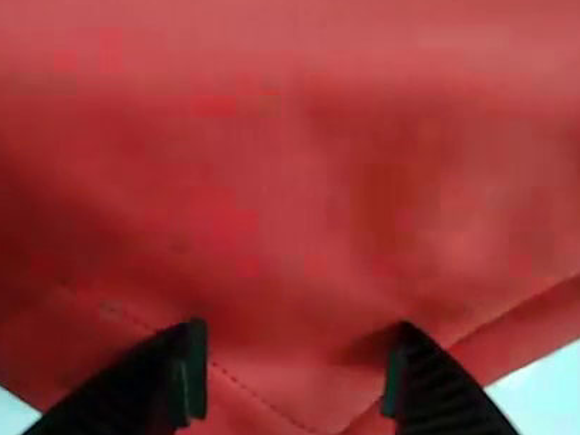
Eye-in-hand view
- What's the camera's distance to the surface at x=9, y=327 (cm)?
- 12cm.
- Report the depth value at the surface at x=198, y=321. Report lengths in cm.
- 12cm.
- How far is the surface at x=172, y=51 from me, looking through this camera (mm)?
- 97mm.
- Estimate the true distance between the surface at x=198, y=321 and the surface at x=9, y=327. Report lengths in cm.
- 4cm.
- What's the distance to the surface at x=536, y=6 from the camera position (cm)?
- 10cm.
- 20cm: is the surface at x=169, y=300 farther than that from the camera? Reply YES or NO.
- NO.
